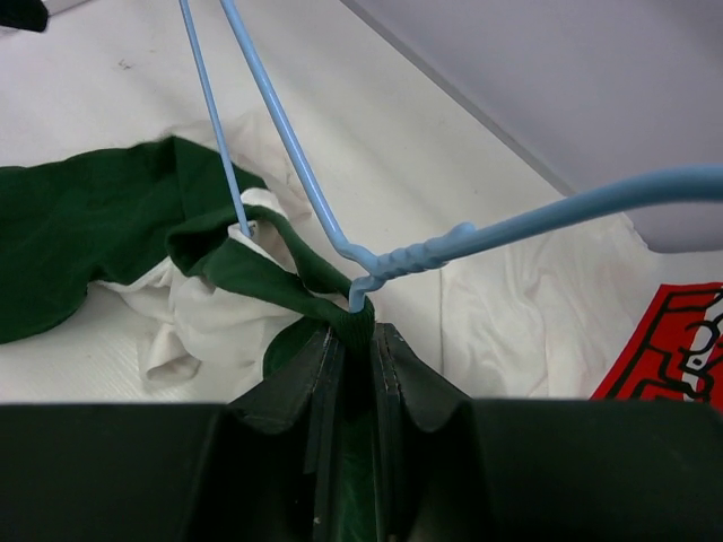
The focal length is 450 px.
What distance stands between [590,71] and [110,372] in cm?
56.7

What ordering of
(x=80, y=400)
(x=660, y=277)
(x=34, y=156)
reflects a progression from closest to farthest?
1. (x=80, y=400)
2. (x=34, y=156)
3. (x=660, y=277)

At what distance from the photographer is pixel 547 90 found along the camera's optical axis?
53.0cm

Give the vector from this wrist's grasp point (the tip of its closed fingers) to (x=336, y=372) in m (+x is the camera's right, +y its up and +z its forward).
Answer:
(-0.005, -0.003, -0.044)

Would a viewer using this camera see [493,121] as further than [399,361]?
Yes

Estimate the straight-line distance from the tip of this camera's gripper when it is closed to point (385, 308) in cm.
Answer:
30.8

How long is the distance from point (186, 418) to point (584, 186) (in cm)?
64.2

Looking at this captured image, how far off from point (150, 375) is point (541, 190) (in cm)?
49.1

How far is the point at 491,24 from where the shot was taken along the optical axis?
521 mm

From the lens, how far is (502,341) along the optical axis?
0.459 m

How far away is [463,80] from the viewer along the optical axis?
0.596 meters

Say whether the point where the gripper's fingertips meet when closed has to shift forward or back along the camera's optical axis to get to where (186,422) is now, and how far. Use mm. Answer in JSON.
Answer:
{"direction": "back", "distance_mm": 116}

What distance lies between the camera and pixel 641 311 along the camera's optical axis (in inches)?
19.98

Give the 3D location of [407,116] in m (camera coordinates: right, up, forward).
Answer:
(0.062, 0.190, 0.555)

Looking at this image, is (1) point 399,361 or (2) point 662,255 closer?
(1) point 399,361

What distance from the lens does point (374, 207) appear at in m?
0.496

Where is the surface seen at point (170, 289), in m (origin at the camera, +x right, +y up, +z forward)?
(-0.151, -0.016, 0.357)

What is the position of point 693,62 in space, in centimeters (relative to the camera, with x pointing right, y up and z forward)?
(32.0, 19.7, 41.9)

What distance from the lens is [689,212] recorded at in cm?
51.6

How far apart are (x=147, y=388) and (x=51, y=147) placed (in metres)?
0.259

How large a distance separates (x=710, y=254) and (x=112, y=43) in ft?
2.334

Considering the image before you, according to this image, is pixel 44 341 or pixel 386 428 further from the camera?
pixel 44 341

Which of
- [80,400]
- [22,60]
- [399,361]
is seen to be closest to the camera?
[399,361]

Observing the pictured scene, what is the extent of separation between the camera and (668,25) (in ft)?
1.353

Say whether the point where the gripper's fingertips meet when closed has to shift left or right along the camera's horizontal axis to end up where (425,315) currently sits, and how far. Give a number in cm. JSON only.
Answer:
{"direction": "right", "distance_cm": 7.0}

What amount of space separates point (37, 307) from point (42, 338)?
32 mm

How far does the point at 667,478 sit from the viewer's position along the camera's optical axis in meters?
0.029
